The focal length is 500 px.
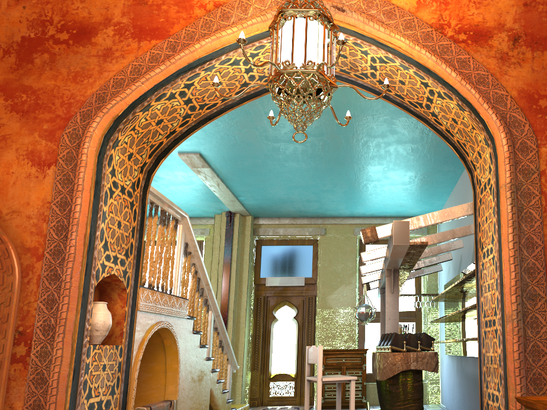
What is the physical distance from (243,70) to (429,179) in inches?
200

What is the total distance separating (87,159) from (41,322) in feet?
4.58

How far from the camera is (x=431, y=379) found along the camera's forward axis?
1091cm

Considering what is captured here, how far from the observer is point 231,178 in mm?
9937

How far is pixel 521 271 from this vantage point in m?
3.95

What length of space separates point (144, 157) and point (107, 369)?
214cm

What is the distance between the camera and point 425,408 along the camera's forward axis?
32.9ft

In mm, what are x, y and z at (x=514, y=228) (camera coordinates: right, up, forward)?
(2037, -189, 3999)

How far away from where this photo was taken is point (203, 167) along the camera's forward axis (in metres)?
9.30

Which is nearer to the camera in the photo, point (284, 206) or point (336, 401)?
point (336, 401)

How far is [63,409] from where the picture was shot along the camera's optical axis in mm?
4334

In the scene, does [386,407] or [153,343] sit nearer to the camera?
[386,407]

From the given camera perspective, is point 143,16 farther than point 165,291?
No

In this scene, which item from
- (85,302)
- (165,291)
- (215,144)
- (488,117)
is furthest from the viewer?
(215,144)

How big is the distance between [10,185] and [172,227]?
2237 millimetres

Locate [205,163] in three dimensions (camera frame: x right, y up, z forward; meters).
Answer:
(-1.10, 0.69, 9.11)

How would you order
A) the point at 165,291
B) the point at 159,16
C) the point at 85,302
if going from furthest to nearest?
1. the point at 165,291
2. the point at 159,16
3. the point at 85,302

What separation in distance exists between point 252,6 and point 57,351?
3368 mm

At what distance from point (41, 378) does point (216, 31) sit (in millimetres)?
3268

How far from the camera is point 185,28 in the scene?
5102 mm

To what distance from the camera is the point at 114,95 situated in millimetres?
5029

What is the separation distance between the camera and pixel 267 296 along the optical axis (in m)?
12.4

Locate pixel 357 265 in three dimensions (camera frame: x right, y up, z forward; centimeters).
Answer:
(202, -146, 1202)
